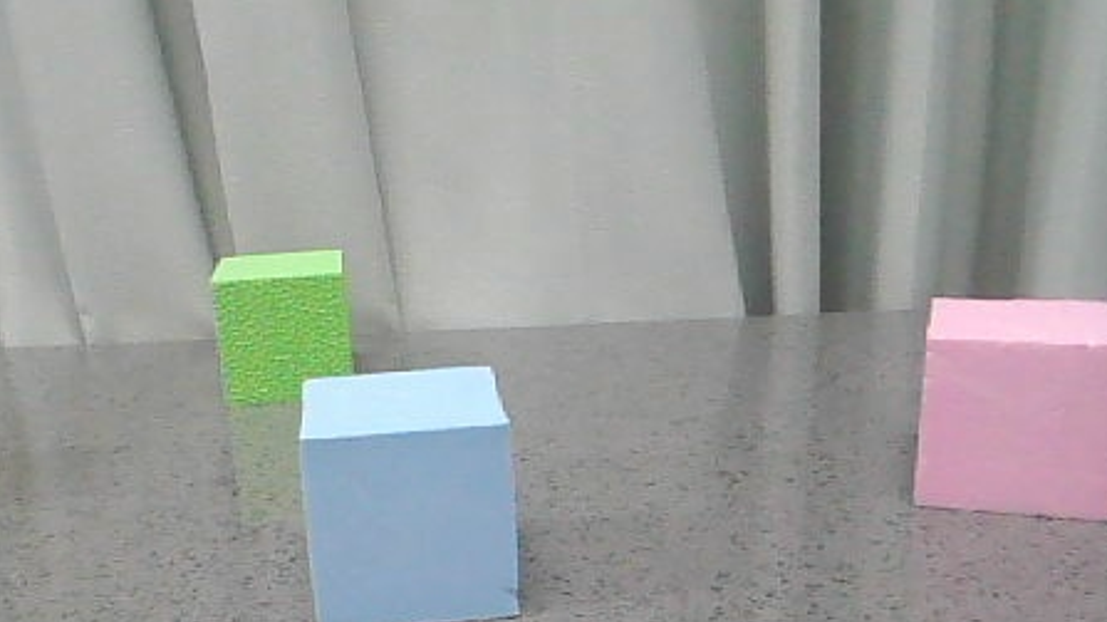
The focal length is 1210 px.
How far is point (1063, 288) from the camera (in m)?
0.691
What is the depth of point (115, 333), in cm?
70.5
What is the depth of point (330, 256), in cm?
59.4
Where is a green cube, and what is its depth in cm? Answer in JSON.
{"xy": [283, 323], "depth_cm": 56.2}
